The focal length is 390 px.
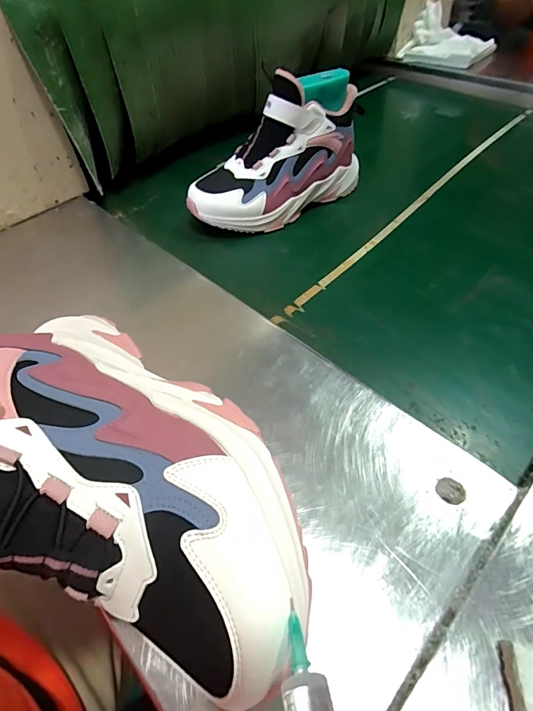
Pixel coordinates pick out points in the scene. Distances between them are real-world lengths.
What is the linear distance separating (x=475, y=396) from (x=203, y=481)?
0.278 meters

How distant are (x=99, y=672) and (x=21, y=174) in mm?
560

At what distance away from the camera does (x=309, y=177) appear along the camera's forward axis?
1.724 ft

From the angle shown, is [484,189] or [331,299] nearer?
[331,299]

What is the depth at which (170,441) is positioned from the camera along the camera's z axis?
192 millimetres

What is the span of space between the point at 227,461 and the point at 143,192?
1.766 feet

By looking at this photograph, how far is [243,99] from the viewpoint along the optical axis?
69.1cm

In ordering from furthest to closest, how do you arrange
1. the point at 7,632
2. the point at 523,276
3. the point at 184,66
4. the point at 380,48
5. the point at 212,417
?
1. the point at 380,48
2. the point at 184,66
3. the point at 523,276
4. the point at 7,632
5. the point at 212,417

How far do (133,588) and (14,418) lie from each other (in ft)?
0.321

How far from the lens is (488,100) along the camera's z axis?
2.734 ft

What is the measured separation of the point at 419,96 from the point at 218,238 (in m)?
0.708

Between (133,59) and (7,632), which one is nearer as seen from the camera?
(7,632)

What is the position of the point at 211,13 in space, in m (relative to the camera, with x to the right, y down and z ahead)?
(-0.078, -0.485, 0.549)

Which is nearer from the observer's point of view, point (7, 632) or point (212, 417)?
point (212, 417)

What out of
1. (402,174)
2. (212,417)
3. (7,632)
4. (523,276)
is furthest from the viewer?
(402,174)

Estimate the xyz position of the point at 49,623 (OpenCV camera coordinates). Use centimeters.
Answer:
(-20.3, 25.0, 37.1)

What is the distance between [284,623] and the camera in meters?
0.157

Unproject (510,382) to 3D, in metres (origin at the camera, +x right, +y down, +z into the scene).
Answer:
(0.223, 0.024, 0.357)

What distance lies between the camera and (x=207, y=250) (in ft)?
1.730

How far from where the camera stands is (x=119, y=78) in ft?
1.714

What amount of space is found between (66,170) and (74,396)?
17.81 inches

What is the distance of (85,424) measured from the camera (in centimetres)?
19.8

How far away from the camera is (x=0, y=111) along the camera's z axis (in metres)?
0.447
